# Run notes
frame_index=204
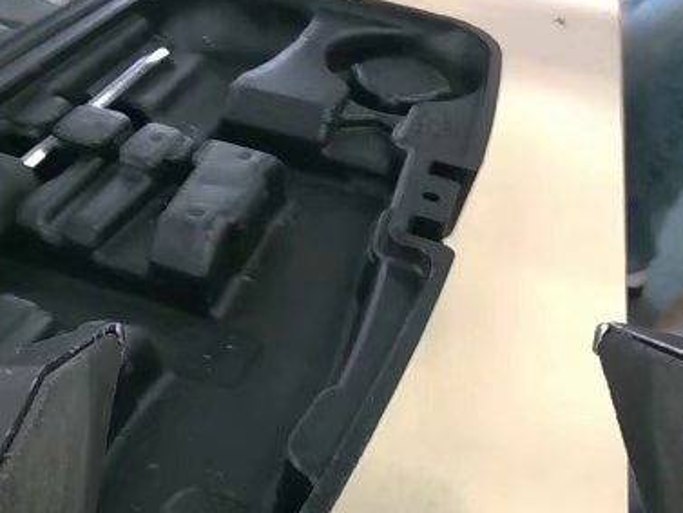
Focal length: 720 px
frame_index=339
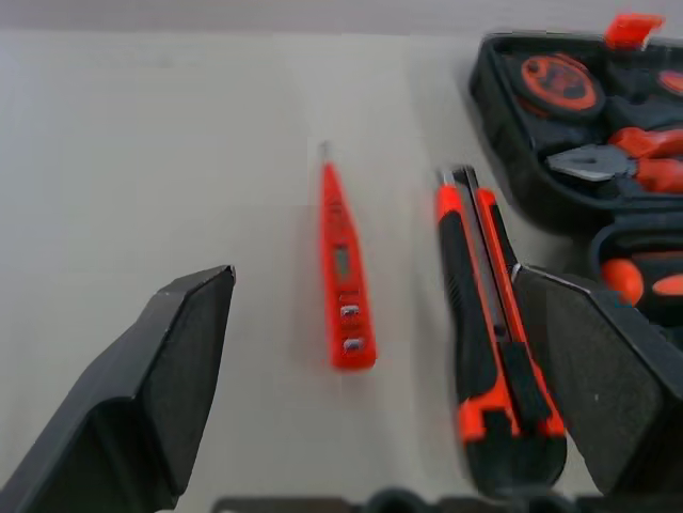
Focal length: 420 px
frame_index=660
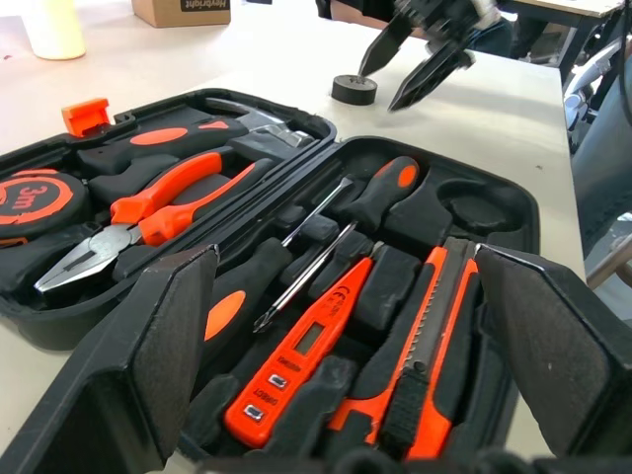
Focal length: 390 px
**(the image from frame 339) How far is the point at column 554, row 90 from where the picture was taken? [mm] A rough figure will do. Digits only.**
227

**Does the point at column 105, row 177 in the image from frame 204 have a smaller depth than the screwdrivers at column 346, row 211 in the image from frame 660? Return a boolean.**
True

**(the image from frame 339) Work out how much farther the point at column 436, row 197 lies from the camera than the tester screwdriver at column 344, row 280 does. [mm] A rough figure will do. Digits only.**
30

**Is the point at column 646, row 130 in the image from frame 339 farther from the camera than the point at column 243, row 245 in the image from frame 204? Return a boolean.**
True

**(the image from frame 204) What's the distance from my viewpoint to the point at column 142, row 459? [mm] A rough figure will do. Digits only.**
146

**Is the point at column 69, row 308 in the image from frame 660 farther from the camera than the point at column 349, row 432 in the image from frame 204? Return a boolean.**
True

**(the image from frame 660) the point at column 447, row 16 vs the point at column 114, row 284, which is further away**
point at column 447, row 16

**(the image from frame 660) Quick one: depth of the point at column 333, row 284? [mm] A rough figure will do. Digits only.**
192

